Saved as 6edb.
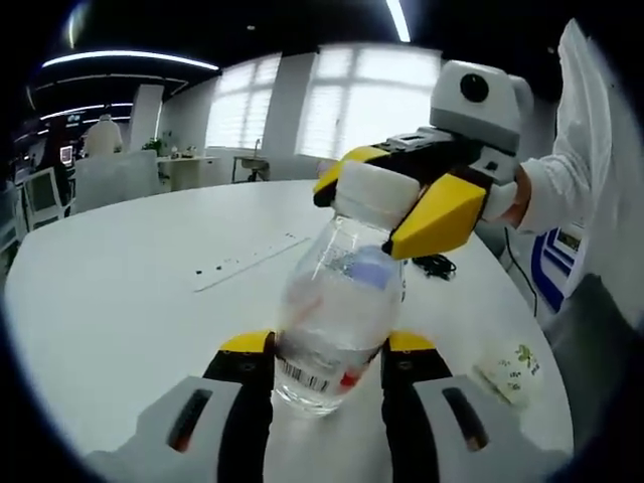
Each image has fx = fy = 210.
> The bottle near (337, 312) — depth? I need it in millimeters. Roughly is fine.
approximately 75mm
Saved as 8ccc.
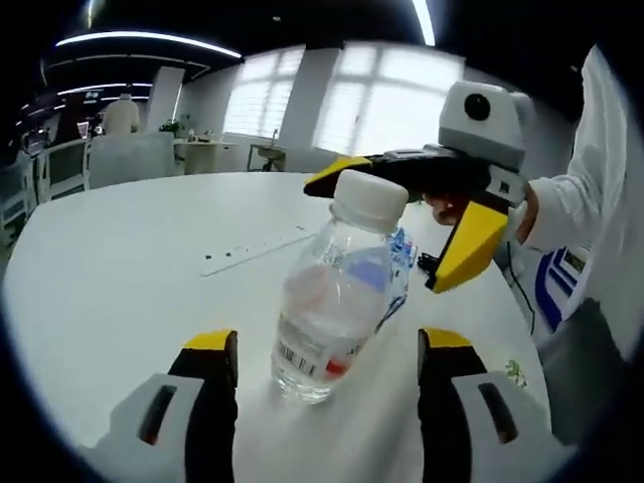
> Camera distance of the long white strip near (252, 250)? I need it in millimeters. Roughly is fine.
approximately 342mm
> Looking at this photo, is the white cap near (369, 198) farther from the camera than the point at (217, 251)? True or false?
false
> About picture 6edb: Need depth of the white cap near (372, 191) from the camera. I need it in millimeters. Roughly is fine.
approximately 71mm
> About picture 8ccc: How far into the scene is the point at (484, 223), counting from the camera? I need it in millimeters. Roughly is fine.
approximately 81mm
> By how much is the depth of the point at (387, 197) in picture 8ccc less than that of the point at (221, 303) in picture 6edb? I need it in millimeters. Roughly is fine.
147mm
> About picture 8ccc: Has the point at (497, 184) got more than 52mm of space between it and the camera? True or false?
true
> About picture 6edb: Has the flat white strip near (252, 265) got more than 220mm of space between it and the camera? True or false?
true
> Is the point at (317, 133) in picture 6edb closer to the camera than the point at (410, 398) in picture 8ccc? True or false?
false
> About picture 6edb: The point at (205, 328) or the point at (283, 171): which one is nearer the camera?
the point at (205, 328)
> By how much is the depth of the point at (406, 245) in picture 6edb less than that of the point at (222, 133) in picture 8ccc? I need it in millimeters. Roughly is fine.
3586mm
